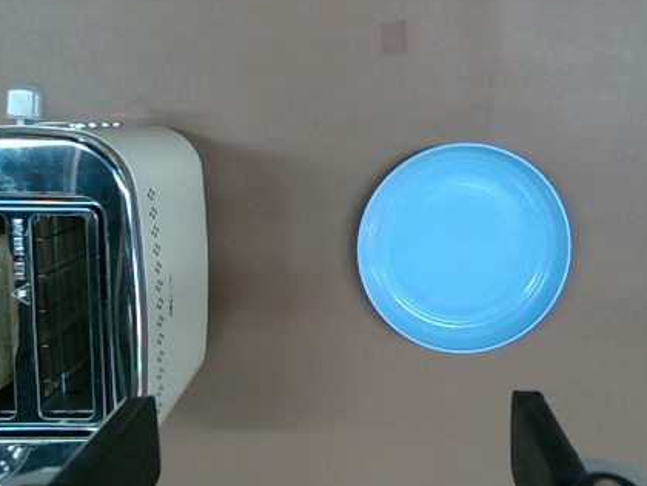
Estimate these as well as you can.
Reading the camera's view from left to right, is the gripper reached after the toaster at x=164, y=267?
Yes
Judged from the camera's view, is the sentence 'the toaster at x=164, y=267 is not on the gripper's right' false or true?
True
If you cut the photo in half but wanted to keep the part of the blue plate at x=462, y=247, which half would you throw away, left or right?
Left
